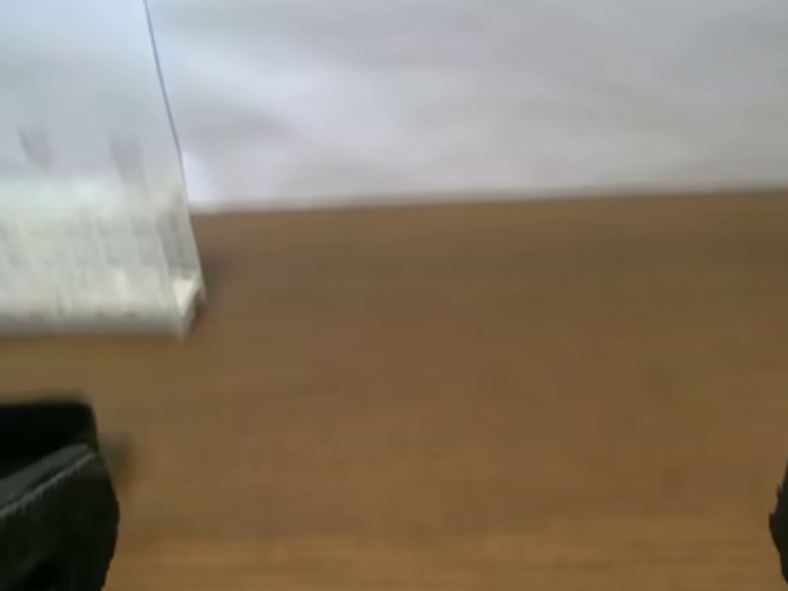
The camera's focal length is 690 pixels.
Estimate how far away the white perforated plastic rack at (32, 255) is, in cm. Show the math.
Real span ≈ 10.1 cm
Opposite edges: (41, 179), (42, 331)
Span in the image = √((42 − 41)² + (331 − 179)²) = 152 px
Depth = focal length × real span ÷ span in the image = 690 × 10.1 ÷ 152 = 45.8 cm
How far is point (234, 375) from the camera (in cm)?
41.9
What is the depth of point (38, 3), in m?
0.54
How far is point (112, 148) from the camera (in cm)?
60.3
